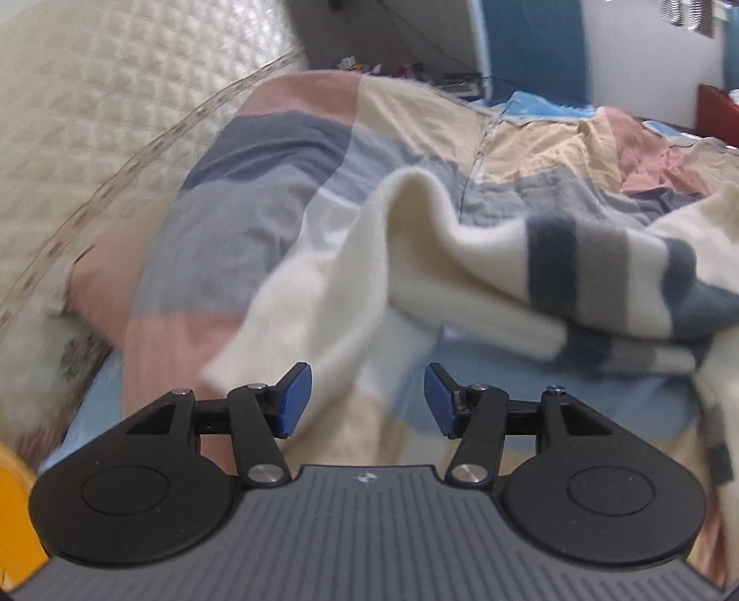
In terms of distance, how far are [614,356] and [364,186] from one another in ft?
0.940

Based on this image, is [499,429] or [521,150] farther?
[521,150]

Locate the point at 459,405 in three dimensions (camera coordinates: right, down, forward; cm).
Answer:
(2.8, 3.6, 10.3)

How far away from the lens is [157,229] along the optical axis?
31.1 centimetres

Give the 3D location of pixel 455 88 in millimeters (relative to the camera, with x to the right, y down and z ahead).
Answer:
(265, -627, 918)

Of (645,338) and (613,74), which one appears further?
(613,74)

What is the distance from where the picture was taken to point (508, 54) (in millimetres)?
914

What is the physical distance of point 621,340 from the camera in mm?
183

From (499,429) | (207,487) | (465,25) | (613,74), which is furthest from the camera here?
(613,74)

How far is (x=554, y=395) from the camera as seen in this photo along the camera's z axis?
90 mm

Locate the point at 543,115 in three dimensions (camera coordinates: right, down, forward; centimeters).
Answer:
(28.5, -28.8, 46.5)

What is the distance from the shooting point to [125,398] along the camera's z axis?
209 millimetres

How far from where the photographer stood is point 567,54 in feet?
2.691

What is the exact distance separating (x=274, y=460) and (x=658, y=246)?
0.229 meters

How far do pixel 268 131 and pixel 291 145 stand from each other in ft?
0.185

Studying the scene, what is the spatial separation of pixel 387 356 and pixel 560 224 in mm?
143

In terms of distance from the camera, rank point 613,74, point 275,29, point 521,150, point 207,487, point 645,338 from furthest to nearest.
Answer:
1. point 613,74
2. point 275,29
3. point 521,150
4. point 645,338
5. point 207,487

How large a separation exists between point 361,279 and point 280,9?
835mm

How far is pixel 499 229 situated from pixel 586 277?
6.3 centimetres

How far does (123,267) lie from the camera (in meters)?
0.300

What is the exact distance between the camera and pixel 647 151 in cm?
36.4

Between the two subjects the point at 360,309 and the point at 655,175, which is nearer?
the point at 360,309

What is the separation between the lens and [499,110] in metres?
0.519
